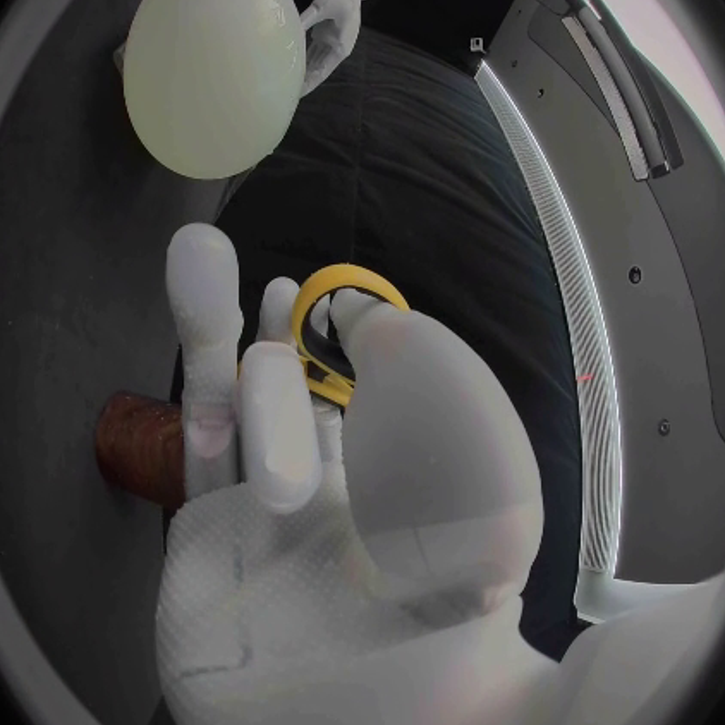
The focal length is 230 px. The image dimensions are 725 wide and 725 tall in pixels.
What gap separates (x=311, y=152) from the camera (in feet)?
2.544

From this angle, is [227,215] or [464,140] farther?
[464,140]

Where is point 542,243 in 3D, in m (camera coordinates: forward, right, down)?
(1.163, 1.181, -0.609)

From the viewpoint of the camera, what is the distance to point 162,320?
0.221 meters

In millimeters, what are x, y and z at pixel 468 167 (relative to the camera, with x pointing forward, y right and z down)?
(1071, 622, -899)

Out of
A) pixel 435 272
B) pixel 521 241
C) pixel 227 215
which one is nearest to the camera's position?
pixel 227 215

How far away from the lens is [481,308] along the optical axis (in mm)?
888

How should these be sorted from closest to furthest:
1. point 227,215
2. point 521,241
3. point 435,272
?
1. point 227,215
2. point 435,272
3. point 521,241

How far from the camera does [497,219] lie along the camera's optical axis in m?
1.052

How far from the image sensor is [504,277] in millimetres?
975

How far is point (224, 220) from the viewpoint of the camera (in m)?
0.619

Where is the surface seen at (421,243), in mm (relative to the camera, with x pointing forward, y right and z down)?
(847, 236, -376)

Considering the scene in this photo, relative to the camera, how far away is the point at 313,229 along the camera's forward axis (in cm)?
71.4

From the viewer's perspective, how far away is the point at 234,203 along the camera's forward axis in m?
0.638

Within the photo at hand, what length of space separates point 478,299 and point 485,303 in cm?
4.2

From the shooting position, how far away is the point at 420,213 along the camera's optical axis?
2.877 feet

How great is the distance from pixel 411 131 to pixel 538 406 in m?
1.304

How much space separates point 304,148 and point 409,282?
62.5 centimetres

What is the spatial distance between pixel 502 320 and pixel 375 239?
2.069ft

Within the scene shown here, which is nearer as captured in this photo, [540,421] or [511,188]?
[540,421]

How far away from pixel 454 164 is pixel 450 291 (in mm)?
702

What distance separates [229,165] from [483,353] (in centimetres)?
92.2
